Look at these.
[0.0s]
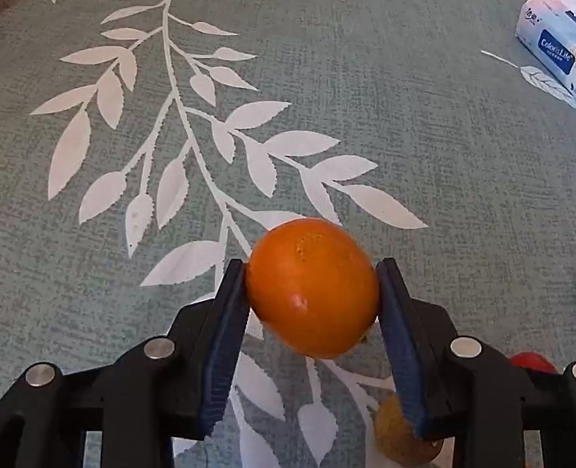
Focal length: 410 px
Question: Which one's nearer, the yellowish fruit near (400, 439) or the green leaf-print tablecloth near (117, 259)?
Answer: the yellowish fruit

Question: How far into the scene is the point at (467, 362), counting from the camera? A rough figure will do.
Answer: 3 in

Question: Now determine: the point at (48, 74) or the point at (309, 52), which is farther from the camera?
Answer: the point at (309, 52)

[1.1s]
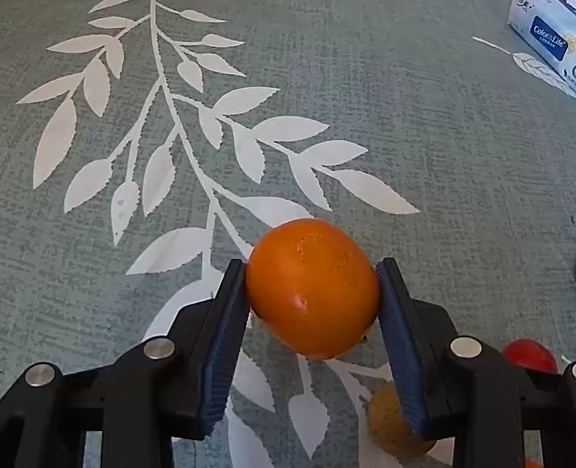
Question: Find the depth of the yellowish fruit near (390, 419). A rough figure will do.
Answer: 5 in

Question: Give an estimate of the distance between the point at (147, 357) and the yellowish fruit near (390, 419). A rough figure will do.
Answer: 3 in

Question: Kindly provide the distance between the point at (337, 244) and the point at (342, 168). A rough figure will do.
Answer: 4 in

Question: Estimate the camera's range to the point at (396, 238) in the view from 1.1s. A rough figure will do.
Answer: 7 in

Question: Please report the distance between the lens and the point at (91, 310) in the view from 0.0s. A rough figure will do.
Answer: 6 in

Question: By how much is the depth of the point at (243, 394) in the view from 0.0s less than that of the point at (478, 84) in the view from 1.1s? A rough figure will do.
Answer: 4 in

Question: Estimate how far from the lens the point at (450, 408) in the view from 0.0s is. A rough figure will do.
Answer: 3 in

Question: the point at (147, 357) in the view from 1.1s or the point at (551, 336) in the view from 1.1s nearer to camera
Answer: the point at (147, 357) in the view from 1.1s

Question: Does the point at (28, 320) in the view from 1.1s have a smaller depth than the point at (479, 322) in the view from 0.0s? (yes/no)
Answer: yes

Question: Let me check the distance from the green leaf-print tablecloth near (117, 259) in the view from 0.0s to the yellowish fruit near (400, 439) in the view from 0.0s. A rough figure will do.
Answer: 5 in

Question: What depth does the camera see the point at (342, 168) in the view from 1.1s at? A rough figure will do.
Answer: 8 in

